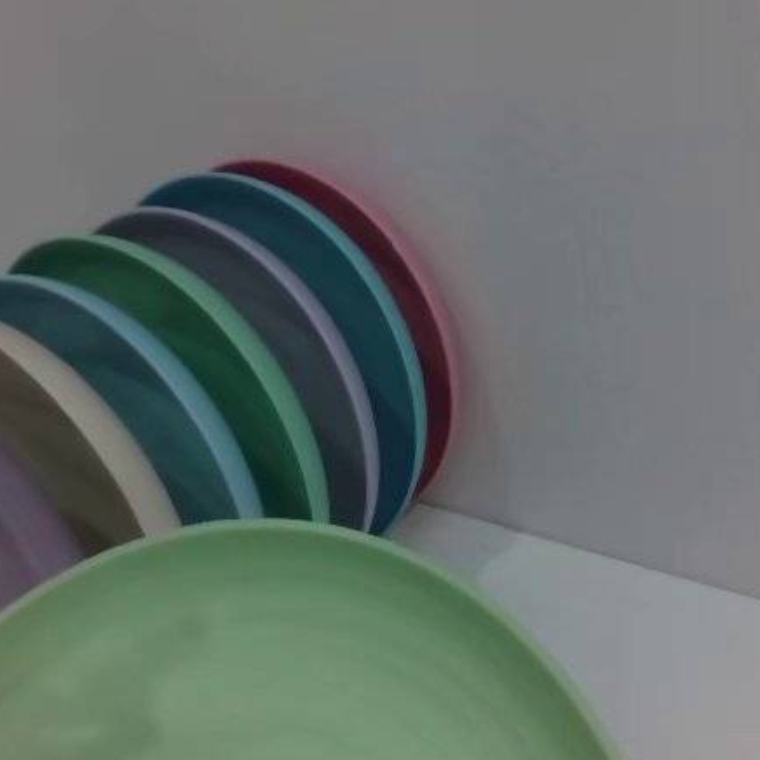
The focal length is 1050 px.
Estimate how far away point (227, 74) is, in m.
0.484
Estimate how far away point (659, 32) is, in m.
0.380
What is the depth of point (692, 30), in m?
0.374
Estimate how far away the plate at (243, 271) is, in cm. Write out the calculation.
Actual size ≈ 14.5 cm
Opposite edges: (160, 208), (378, 476)
Size in the image = √((378 - 160)² + (476 - 208)²) = 345 px
Distance = focal length · actual size / size in the image = 1050 · 14.5 / 345 = 44.1 cm
